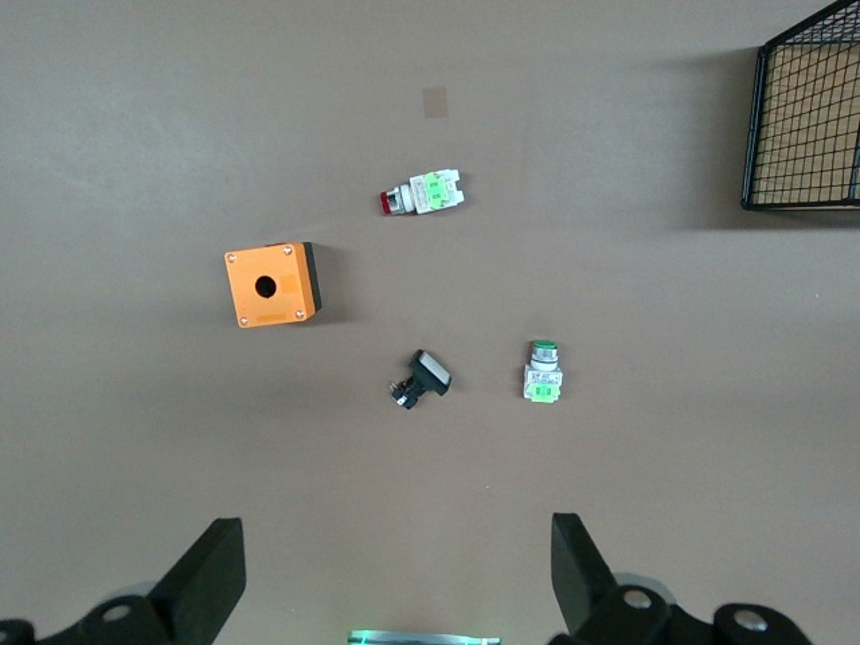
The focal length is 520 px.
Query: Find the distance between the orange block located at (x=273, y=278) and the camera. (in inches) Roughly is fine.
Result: It's 20 inches away.
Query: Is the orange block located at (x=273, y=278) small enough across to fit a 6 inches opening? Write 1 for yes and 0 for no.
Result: 1
